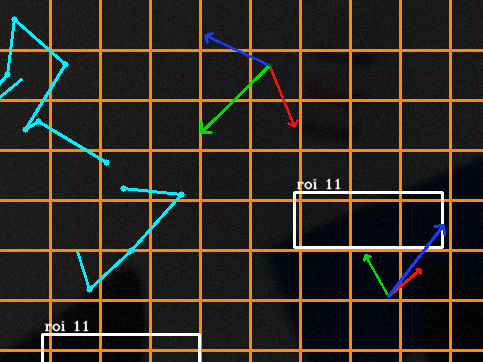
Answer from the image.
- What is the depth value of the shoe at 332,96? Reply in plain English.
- The distance from the camera to the shoe at 332,96 is 0.310 m.
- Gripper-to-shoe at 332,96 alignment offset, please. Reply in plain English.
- Lining the jaws up with the shoe at 332,96 requires a translation of 0.041 m to the right and 0.010 m up.
